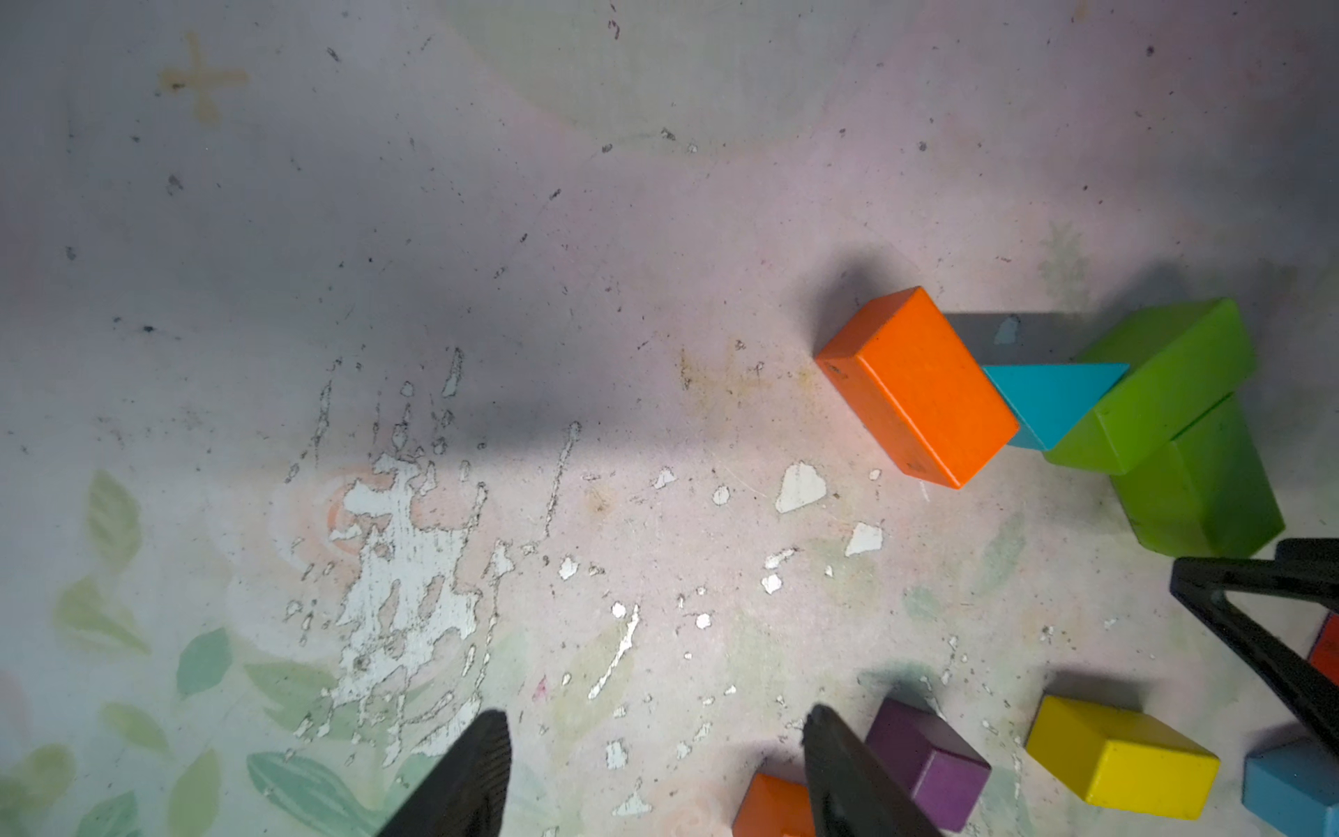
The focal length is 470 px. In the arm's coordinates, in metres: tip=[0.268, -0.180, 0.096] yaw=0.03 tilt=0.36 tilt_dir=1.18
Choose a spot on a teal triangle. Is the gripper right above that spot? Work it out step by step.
Teal triangle: pixel (1054, 405)
Going straight down, the gripper lands at: (626, 546)
Error right in the image: about 0.143 m
Error up in the image: about 0.050 m
Image right, in the arm's axes = (cos(yaw), sin(yaw)) = (cos(0.03), sin(0.03)) = (1.000, 0.030)
Image up, in the arm's axes = (-sin(yaw), cos(yaw)) = (-0.030, 1.000)
Move = error right * image right + error up * image up = 0.143 * (1.000, 0.030) + 0.050 * (-0.030, 1.000) = (0.141, 0.054) m
New position = tip + move = (0.268, -0.180) + (0.141, 0.054) = (0.409, -0.126) m
Length of the move = sqrt(0.141^2 + 0.054^2) = 0.151 m
Lined up (within 0.02 m)? 0.151 >= 0.02, so no
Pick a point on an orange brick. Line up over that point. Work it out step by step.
Orange brick: pixel (916, 385)
Going straight down, the gripper lands at: (626, 546)
Error right in the image: about 0.090 m
Error up in the image: about 0.056 m
Image right, in the arm's axes = (cos(yaw), sin(yaw)) = (cos(0.03), sin(0.03)) = (1.000, 0.030)
Image up, in the arm's axes = (-sin(yaw), cos(yaw)) = (-0.030, 1.000)
Move = error right * image right + error up * image up = 0.090 * (1.000, 0.030) + 0.056 * (-0.030, 1.000) = (0.088, 0.059) m
New position = tip + move = (0.268, -0.180) + (0.088, 0.059) = (0.356, -0.121) m
Length of the move = sqrt(0.088^2 + 0.059^2) = 0.106 m
Lined up to begin with (within 0.02 m)? 0.106 >= 0.02, so no
